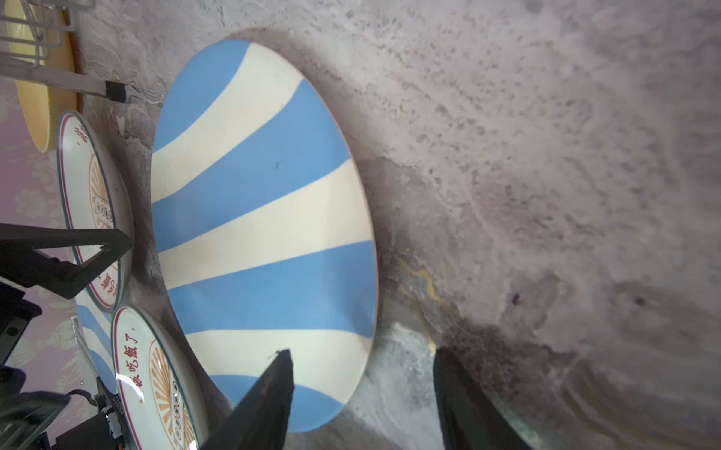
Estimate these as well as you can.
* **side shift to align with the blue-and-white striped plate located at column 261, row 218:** left: 5 cm
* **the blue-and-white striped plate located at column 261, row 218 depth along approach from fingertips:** 6 cm
